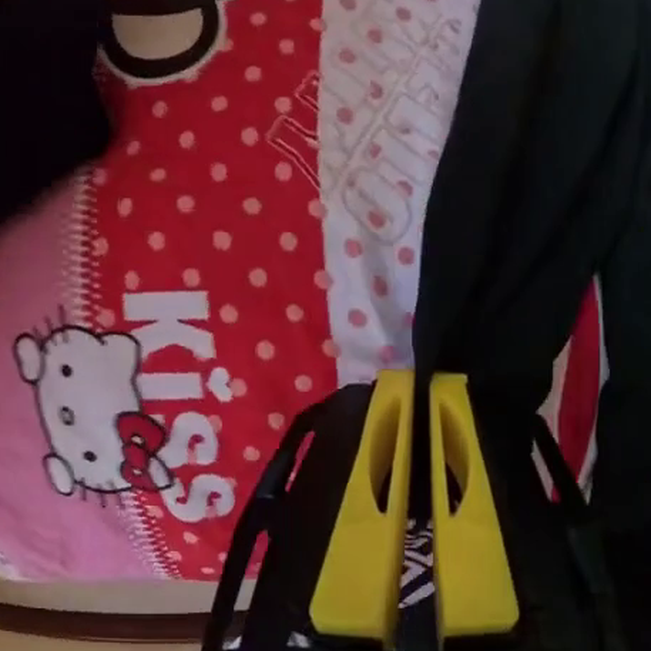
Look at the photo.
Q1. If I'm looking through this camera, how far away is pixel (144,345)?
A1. 16.8 centimeters

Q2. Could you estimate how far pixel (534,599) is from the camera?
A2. 5.2 centimeters

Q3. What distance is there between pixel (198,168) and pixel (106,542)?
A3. 18.2 centimeters

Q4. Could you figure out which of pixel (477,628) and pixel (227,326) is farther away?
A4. pixel (227,326)

